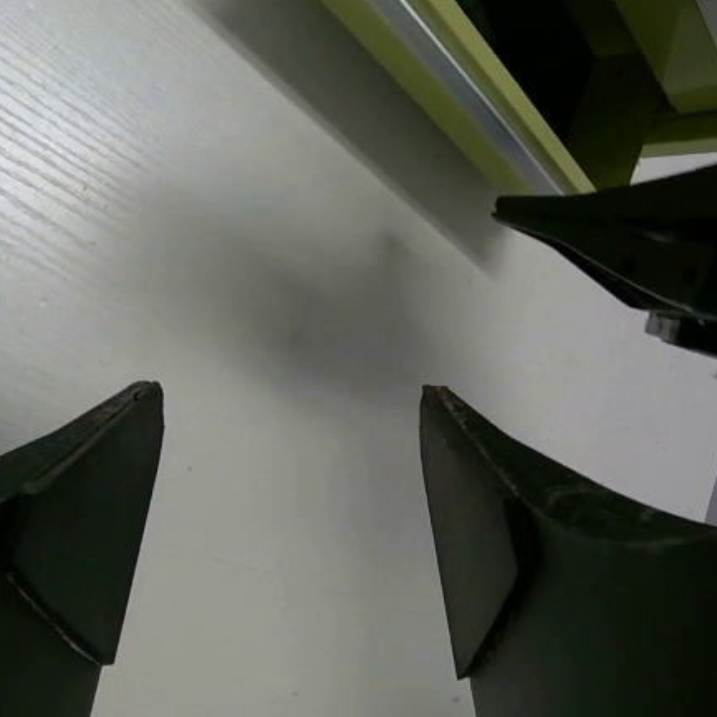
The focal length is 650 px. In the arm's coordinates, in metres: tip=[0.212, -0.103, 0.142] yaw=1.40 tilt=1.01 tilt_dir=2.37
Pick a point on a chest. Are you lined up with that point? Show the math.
Chest: pixel (457, 55)
Where the gripper would land if lowered vertically: (65, 340)
Error right in the picture ≈ 0.131 m
Error up in the picture ≈ 0.112 m
Picture right, in the arm's axes = (cos(yaw), sin(yaw)) = (cos(1.40), sin(1.40)) = (0.170, 0.985)
Picture up, in the arm's axes = (-sin(yaw), cos(yaw)) = (-0.985, 0.170)
Move = error right × picture right + error up × picture up = 0.131 × (0.170, 0.985) + 0.112 × (-0.985, 0.170) = (-0.088, 0.148) m
Target = tip + move = (0.212, -0.103) + (-0.088, 0.148) = (0.124, 0.045) m
Distance to move = √((-0.088)² + 0.148²) = 0.172 m
Lined up (within 0.02 m)? 0.172 ≥ 0.02, so no
